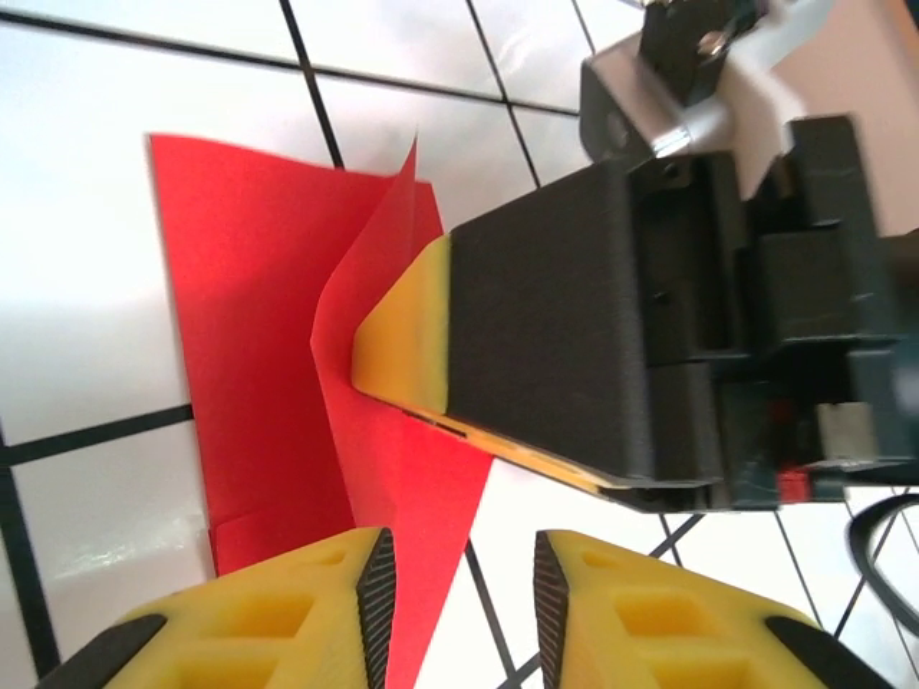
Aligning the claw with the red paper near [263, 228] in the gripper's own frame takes 2.2 inches left and 1.3 inches up.
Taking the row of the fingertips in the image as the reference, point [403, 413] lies above it.
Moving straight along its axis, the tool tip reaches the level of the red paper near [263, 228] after 3.4 inches.
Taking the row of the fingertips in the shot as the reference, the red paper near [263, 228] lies above it.
